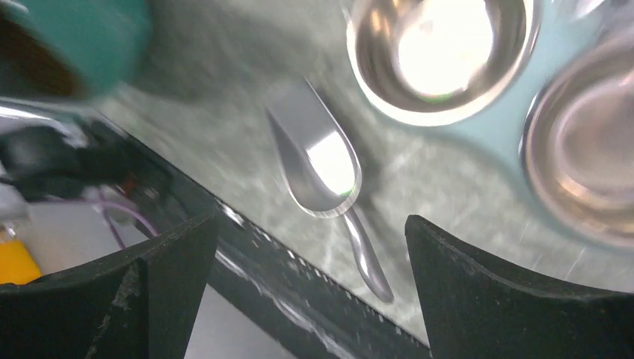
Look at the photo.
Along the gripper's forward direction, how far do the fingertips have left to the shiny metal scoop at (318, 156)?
approx. 0.164 m
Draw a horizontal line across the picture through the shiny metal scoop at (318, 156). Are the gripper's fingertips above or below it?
below
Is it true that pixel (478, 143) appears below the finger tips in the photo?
no
